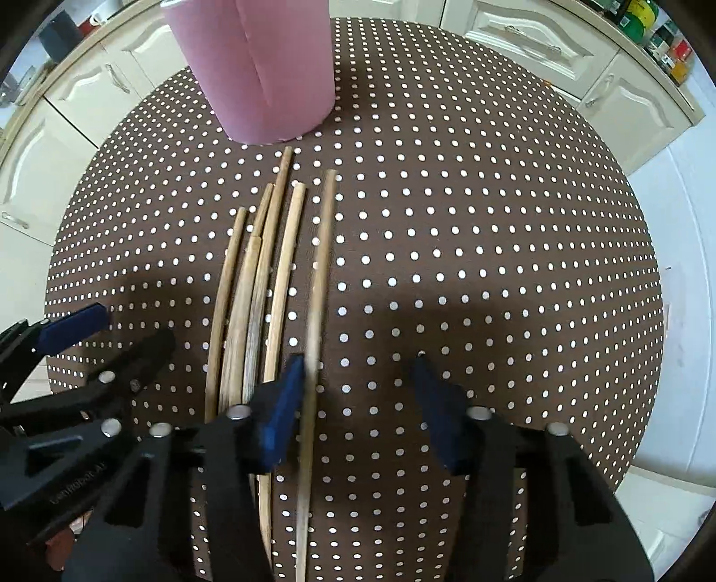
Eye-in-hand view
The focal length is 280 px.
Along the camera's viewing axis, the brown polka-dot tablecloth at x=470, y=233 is 128 mm out.
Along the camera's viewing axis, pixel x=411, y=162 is 135 mm out.
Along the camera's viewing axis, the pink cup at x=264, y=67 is 84 mm out.
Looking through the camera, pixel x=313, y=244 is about 126 mm away.
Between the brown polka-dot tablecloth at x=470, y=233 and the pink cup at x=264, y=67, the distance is 125 mm.
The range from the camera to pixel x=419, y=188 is 132 mm.
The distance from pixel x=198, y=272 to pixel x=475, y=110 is 199 mm.
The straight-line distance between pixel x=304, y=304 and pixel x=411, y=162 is 93 mm.
